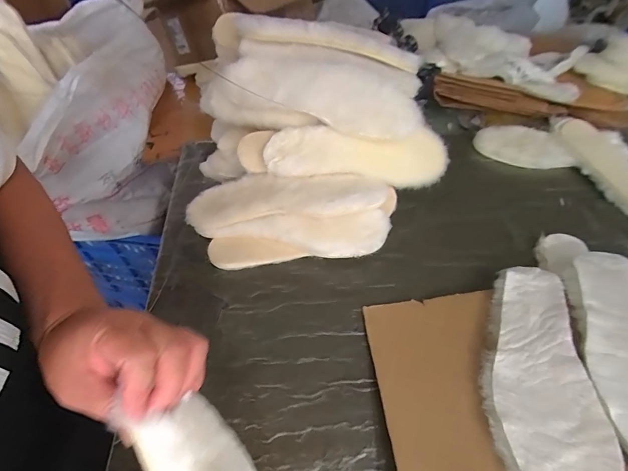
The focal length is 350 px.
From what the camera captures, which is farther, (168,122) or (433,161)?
(168,122)

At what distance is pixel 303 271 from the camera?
48.7 cm

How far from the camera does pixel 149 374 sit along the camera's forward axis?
0.230 meters

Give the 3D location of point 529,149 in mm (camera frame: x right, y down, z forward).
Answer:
(393, -157, 629)

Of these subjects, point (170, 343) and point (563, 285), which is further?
point (563, 285)

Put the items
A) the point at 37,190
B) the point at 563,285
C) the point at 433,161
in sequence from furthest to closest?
1. the point at 433,161
2. the point at 563,285
3. the point at 37,190

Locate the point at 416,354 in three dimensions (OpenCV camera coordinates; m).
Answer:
(0.119, 0.138, 0.400)

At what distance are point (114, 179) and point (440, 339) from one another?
64.5cm

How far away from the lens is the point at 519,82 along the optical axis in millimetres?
744

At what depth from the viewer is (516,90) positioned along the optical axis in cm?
73.1

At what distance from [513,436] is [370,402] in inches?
5.44

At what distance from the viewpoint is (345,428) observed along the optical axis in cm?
36.9

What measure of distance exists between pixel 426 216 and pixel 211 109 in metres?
0.385

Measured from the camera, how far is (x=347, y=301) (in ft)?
1.509

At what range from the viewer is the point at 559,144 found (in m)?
0.618

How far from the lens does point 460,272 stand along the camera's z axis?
489 millimetres

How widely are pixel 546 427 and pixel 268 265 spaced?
0.350 m

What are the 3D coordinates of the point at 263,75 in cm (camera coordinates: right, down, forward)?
(-7.2, -23.0, 49.9)

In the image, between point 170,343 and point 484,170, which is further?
point 484,170

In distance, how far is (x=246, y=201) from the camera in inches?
18.85

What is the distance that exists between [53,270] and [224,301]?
19.3 centimetres

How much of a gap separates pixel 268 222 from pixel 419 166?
8.84 inches

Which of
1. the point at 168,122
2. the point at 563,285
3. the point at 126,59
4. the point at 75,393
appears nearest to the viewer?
the point at 75,393
